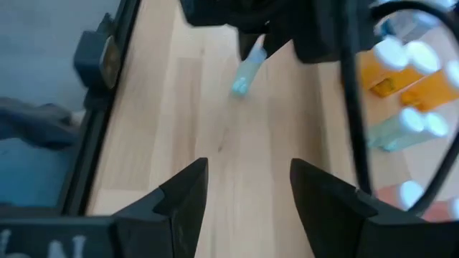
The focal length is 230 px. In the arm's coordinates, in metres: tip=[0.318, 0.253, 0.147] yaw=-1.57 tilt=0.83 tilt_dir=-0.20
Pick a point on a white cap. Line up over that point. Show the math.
White cap: pixel (424, 60)
Going straight down, the gripper lands at: (205, 210)
Gap right in the image ~ 0.234 m
Gap up in the image ~ 0.159 m
Image right, in the arm's axes = (cos(yaw), sin(yaw)) = (cos(-1.57), sin(-1.57)) = (0.001, -1.000)
Image up, in the arm's axes = (-sin(yaw), cos(yaw)) = (1.000, 0.001)
Move = gap right * image right + gap up * image up = 0.234 * (0.001, -1.000) + 0.159 * (1.000, 0.001) = (0.159, -0.234) m
Goal = tip + move = (0.318, 0.253) + (0.159, -0.234) = (0.477, 0.019) m
Distance to move = sqrt(0.159**2 + (-0.234)**2) = 0.283 m
Already lined up (within 0.02 m)? 0.283 >= 0.02, so no
